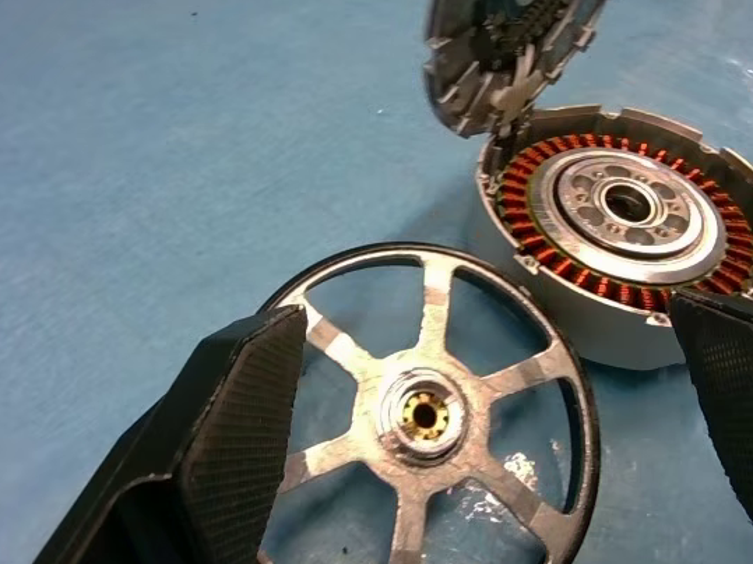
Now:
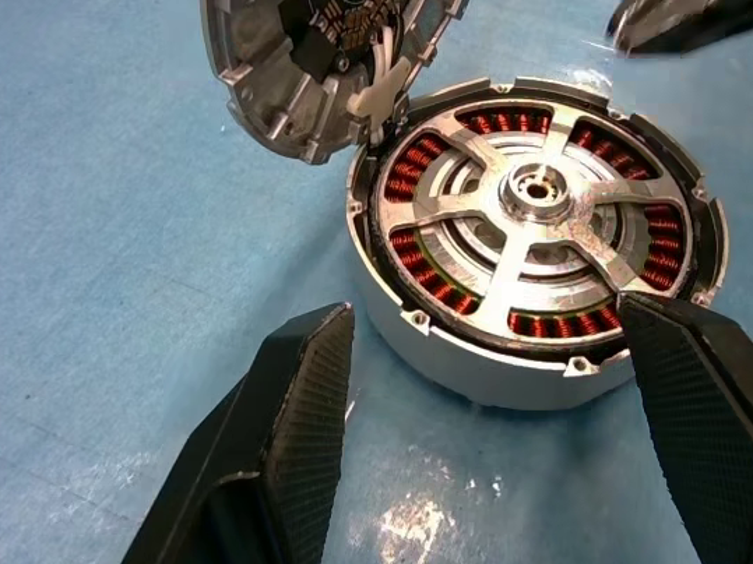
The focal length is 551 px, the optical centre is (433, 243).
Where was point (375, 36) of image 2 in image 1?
[520, 49]
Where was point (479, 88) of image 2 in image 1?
[591, 111]
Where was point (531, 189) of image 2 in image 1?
[627, 191]
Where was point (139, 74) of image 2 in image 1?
[324, 62]
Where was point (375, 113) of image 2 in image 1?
[507, 111]
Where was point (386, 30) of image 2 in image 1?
[529, 46]
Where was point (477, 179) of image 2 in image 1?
[583, 176]
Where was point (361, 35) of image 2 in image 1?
[512, 45]
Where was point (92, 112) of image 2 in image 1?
[285, 80]
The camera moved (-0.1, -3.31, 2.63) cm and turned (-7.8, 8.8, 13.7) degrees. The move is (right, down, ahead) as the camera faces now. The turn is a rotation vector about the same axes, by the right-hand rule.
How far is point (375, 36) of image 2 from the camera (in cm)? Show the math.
Match in image 1: (520, 49)
Lens distortion: small
Corrected for the turn = (520, 49) rotated by (7.8, -8.8, -13.7) degrees = (378, -44)
Parallax in y = -44 - 36 = -80 px
Pixels from centre = -44 - 243 = -287 px
Depth = (focal length × move down - pixels from centre × move ahead) / parallax = (551 × (-3.31) - (-287) × 2.63) / (-80) = (-1823.81 - (-754.81)) / (-80) = -1069 / (-80) = 13.4 cm
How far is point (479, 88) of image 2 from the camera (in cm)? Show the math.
Match in image 1: (591, 111)
Lens distortion: small
Corrected for the turn = (591, 111) rotated by (7.8, -8.8, -13.7) degrees = (463, 9)
Parallax in y = 9 - 88 = -79 px
Pixels from centre = 9 - 243 = -234 px
Depth = (focal length × move down - pixels from centre × move ahead) / parallax = (551 × (-3.31) - (-234) × 2.63) / (-79) = (-1823.81 - (-615.42)) / (-79) = -1208.39 / (-79) = 15.3 cm
